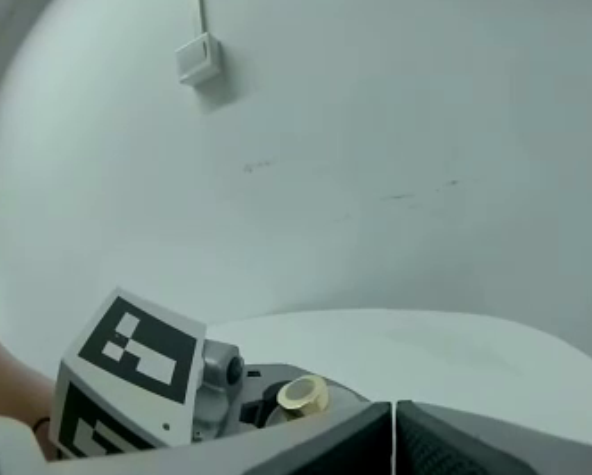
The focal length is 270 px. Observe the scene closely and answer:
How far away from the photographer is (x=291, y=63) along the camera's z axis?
0.521 m

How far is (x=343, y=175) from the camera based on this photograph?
52.0 cm

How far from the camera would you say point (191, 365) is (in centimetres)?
14.1

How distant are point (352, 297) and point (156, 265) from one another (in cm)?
54.3

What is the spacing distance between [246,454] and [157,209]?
2.443 ft

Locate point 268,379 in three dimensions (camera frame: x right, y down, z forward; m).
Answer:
(-0.025, 0.103, 0.190)

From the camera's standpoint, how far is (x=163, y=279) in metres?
0.756

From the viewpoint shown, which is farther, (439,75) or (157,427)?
(439,75)

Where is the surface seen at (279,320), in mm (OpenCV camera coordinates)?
(-41, 176, 581)

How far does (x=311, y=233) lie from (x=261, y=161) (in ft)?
0.591

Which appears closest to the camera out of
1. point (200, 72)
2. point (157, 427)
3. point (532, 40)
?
point (157, 427)

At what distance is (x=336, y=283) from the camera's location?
0.564m

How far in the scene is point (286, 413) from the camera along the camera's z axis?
0.143 metres

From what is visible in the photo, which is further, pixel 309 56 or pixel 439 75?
pixel 309 56

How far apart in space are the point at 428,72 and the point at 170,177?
2.001 feet

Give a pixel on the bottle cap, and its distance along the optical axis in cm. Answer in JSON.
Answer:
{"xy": [300, 393], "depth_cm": 14.7}

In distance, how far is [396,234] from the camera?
49.8 centimetres

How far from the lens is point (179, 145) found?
65.3cm
